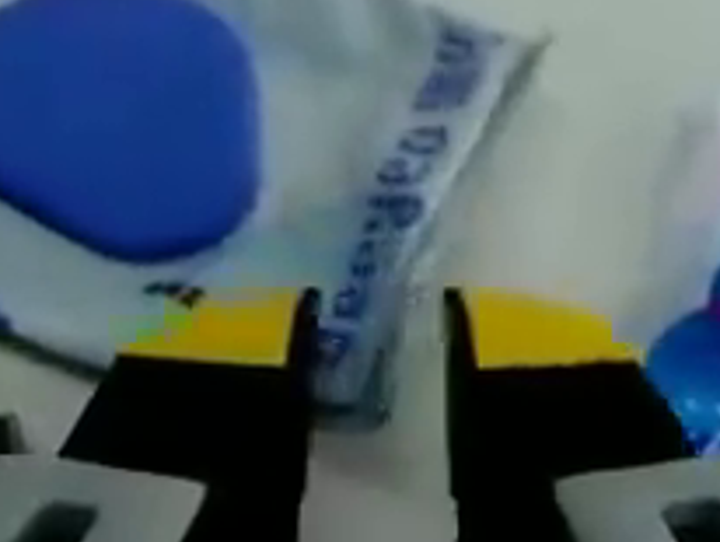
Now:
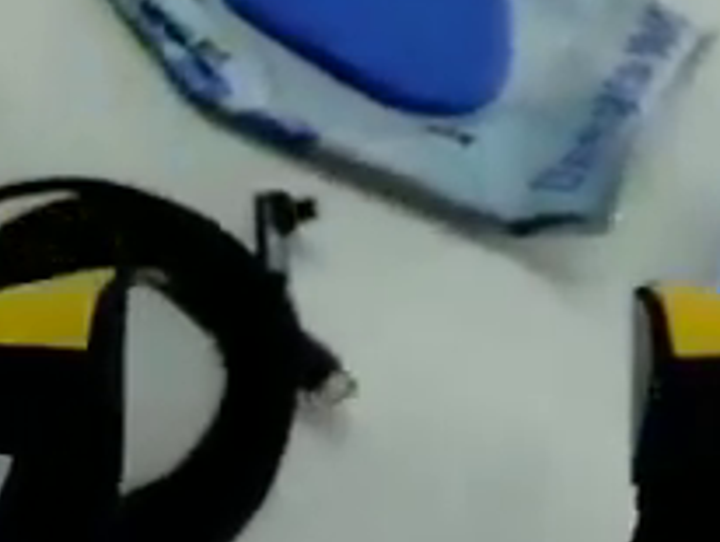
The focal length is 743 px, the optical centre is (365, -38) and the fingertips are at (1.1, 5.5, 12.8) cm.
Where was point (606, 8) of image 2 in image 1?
[385, 46]
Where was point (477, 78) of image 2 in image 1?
[214, 196]
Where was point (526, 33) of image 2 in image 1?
[277, 111]
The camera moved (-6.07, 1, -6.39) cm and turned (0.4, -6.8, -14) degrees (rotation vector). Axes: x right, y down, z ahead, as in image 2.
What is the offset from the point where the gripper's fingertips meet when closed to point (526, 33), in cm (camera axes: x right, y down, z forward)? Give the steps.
In image 1: (277, 111)
Lens distortion: small
Corrected for the turn = (277, 111) rotated by (-0.4, 6.8, 14) degrees = (331, 100)
Shift in x = 331 - 526 = -195 px
Pixels from centre = 331 - 365 = -34 px
Depth = (focal length * move right - pixels from centre * move ahead) / shift = (743 * (-6.07) - (-34) * (-6.39)) / (-195) = (-4510.01 - 217.26) / (-195) = -4727.27 / (-195) = 24.2 cm
Right of the camera ≈ 5.4 cm
Down from the camera ≈ 2.4 cm
From the fingertips = (right, down, depth) - fingertips = (5.4, 2.4, 24.2) - (1.1, 5.5, 12.8) = (4.3, -3.1, 11.4) cm
Between the fingers? no
